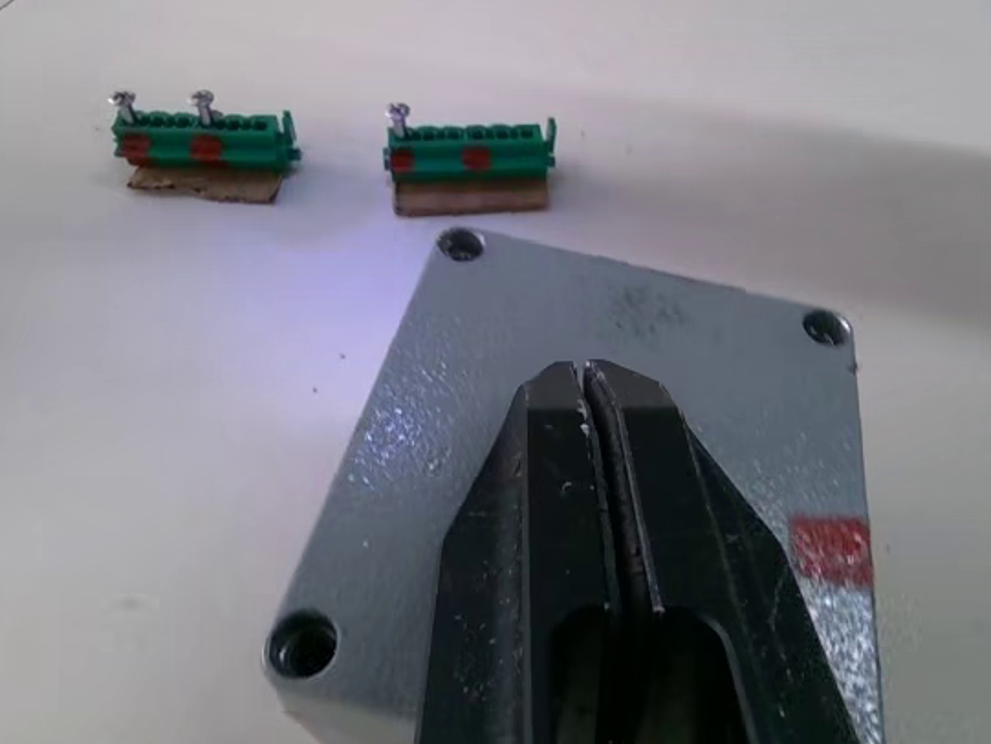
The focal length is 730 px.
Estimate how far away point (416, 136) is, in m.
0.201
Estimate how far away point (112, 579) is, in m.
0.135
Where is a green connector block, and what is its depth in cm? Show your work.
Location: (163, 138)
Opposite edges: (116, 143), (294, 140)
Size in pixels = sqrt((294 - 116)^2 + (143 - 140)^2) = 178 px
True size: about 4.7 cm
Depth = focal length * true size / size in pixels = 730 * 4.7 / 178 = 19.3 cm
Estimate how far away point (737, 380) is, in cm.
11.0
